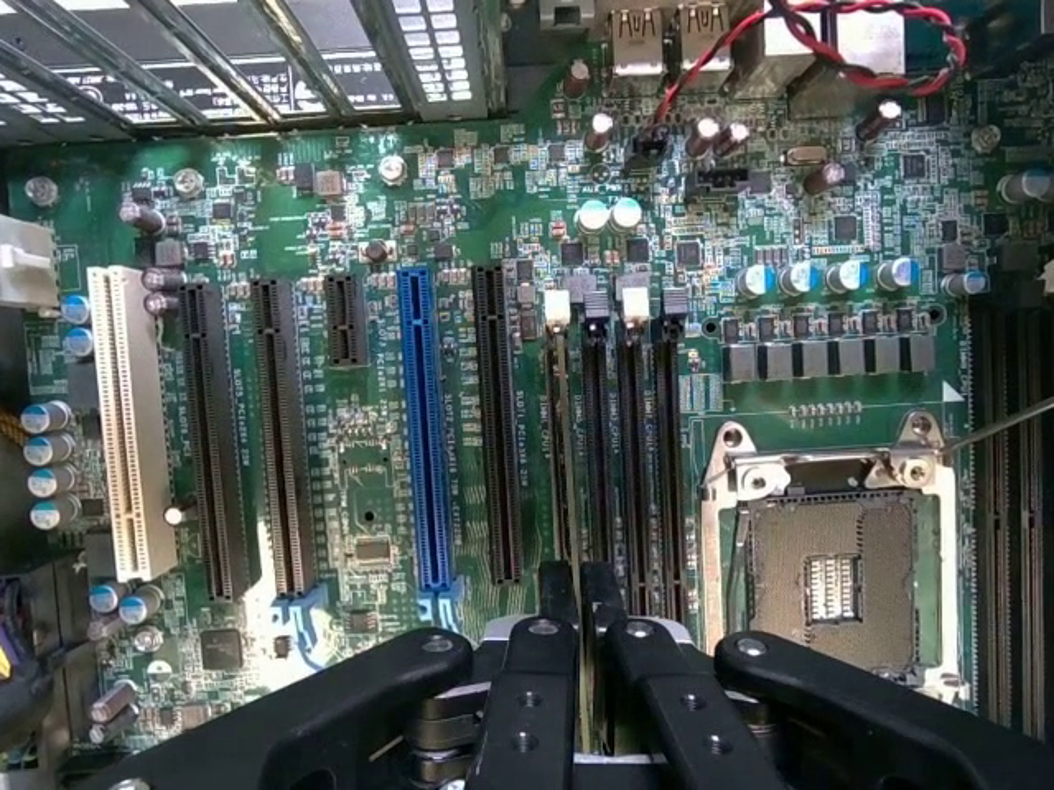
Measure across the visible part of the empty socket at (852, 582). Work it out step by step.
Physical size: about 4.9 cm
Endpoints: (750, 582), (909, 582)
Apparent size = 909 - 750 = 159 px
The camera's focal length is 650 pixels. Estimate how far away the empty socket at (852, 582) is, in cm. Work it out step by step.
Distance = focal length * physical size / apparent size = 650 * 4.9 / 159 = 20.0 cm
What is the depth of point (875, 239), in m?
0.19
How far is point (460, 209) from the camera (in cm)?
18.7
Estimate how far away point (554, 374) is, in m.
0.19
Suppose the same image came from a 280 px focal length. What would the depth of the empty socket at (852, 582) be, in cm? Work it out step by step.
Distance = focal length * physical size / apparent size = 280 * 4.9 / 159 = 8.6 cm
